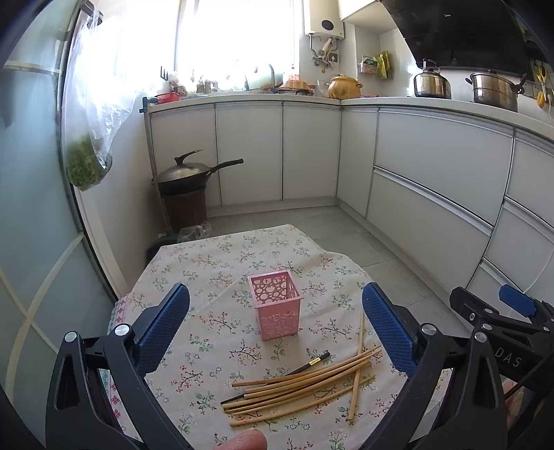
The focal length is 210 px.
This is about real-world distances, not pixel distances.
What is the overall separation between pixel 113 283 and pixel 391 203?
3.744 feet

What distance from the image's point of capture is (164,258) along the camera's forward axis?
0.552 metres

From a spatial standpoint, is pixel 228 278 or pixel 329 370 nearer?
pixel 329 370

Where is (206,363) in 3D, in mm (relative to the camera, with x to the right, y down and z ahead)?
(-121, 234, 294)

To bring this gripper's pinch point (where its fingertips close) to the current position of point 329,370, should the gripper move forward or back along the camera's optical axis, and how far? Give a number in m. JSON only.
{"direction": "forward", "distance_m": 0.147}

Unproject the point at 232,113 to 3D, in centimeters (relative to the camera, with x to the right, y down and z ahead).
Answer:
(-25.7, -65.2, 109.3)

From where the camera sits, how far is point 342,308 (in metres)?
0.406

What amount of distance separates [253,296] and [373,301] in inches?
9.68

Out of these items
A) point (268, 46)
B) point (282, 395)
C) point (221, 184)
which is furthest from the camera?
point (268, 46)

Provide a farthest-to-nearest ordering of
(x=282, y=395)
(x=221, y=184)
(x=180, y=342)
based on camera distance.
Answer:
(x=221, y=184) → (x=180, y=342) → (x=282, y=395)

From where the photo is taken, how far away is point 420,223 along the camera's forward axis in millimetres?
763

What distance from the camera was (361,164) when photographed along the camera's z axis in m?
1.137

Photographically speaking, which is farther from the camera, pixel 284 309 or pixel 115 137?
pixel 115 137

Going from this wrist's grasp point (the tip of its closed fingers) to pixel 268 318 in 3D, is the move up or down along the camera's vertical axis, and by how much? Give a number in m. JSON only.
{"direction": "down", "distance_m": 0.114}

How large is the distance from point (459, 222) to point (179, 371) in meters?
0.900

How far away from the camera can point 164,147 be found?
1076 millimetres

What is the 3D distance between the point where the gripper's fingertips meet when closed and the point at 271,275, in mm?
245

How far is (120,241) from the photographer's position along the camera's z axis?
659mm

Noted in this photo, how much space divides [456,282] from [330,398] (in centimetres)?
68.3

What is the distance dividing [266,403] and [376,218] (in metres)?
1.064

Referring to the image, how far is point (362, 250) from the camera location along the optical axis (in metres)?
1.050

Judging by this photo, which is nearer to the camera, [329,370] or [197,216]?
[329,370]

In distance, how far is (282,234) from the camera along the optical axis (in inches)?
26.16

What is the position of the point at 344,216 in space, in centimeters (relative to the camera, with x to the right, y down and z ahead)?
(46.4, -6.6, 141.4)

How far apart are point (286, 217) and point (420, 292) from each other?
3.050 ft

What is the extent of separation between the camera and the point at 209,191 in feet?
4.204

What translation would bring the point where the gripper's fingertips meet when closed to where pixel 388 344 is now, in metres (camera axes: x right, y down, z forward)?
(0.052, 0.020, -0.052)
